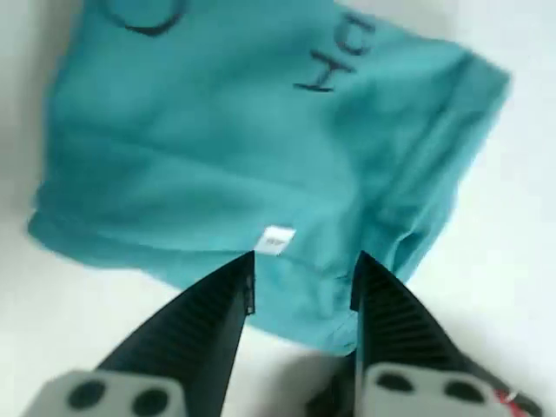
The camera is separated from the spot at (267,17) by 16.4 centimetres.
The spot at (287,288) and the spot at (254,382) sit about 5.7 centimetres from each other.
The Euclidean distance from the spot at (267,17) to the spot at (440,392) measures 15.0 centimetres.
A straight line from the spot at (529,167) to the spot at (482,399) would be 18.1 centimetres long.
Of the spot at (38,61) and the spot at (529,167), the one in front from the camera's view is the spot at (38,61).
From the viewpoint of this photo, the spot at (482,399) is 7.1 centimetres away.
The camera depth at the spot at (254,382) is 20.5 centimetres.
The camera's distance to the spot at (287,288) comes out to 19.0 centimetres.
